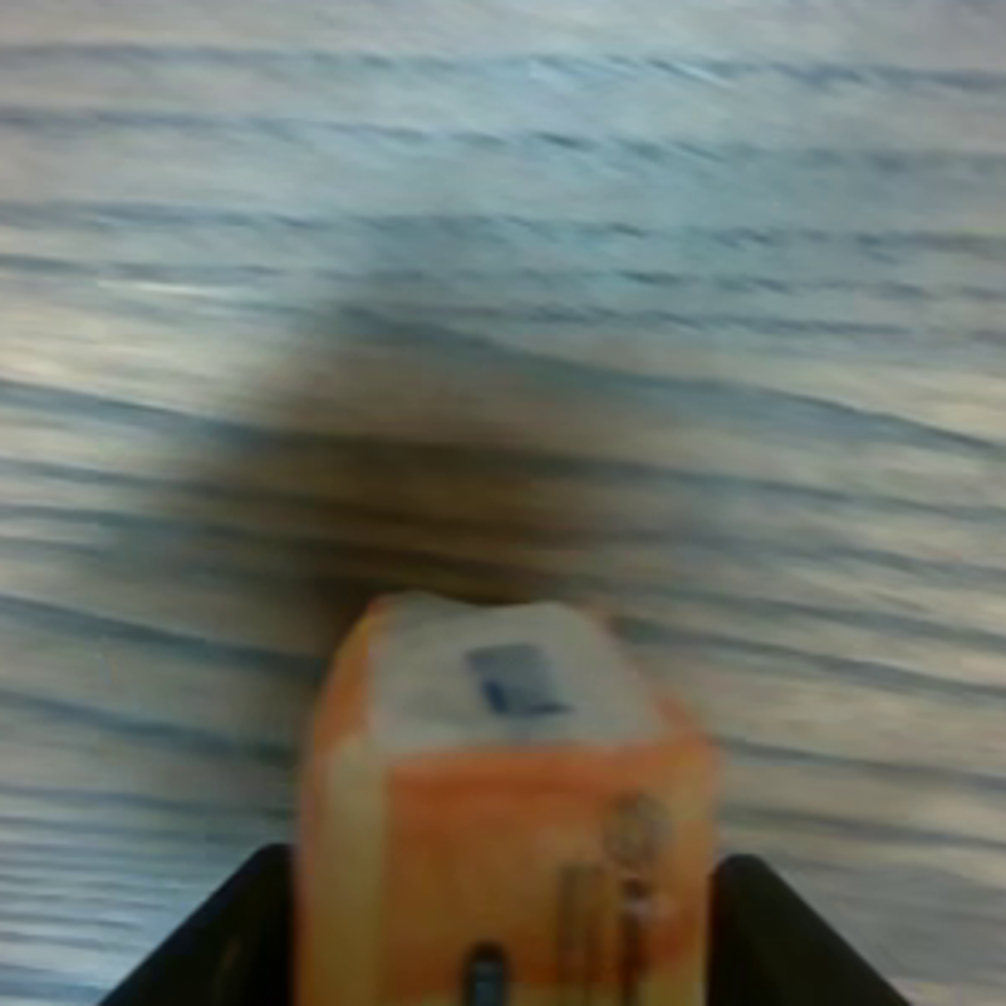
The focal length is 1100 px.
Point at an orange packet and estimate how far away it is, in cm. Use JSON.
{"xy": [511, 774], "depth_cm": 7.2}
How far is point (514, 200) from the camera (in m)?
0.110
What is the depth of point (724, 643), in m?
0.115
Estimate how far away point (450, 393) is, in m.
0.111
